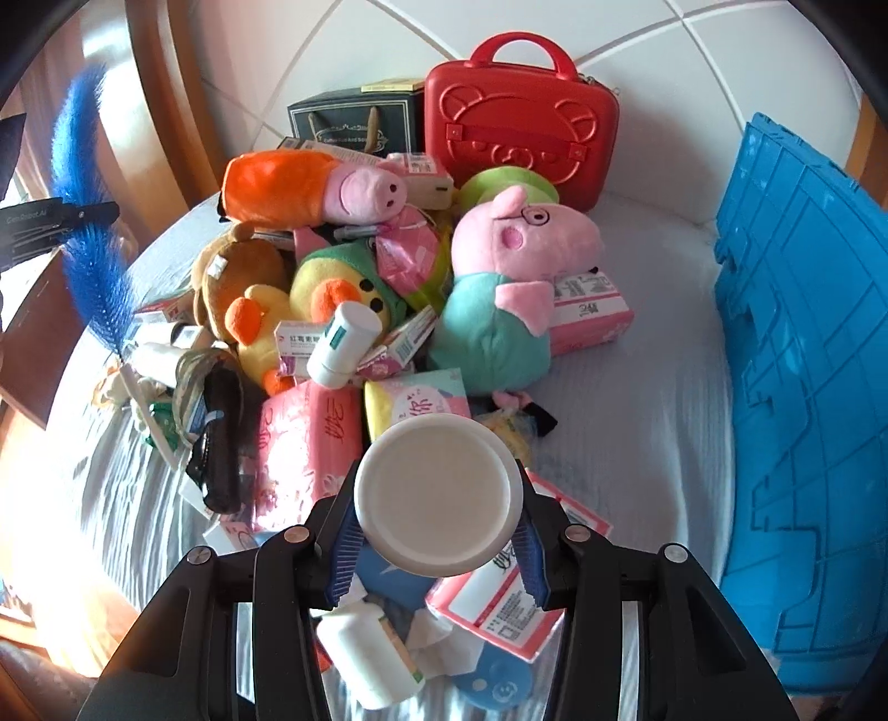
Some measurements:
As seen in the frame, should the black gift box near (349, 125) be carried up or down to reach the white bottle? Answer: down
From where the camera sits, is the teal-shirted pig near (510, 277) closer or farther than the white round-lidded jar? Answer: farther
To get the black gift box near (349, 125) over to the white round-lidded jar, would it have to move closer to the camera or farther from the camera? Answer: closer
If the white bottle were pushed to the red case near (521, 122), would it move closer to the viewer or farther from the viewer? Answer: farther
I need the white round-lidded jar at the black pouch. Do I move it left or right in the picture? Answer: left
